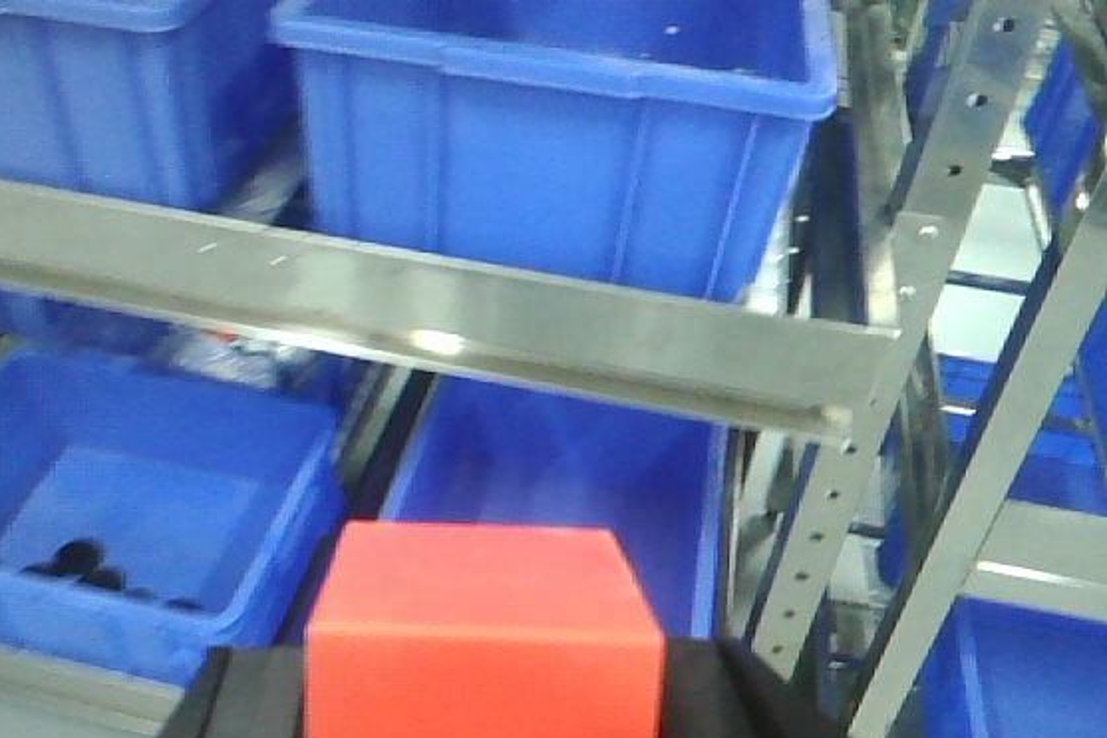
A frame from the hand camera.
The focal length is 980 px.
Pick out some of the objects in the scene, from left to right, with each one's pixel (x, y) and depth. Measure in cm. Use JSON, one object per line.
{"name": "black plastic part", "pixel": [80, 557], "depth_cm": 131.7}
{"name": "black plastic part", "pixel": [112, 579], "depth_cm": 129.6}
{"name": "blue plastic bin", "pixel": [477, 452], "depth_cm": 125.0}
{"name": "blue plastic bin", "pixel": [648, 144], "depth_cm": 63.7}

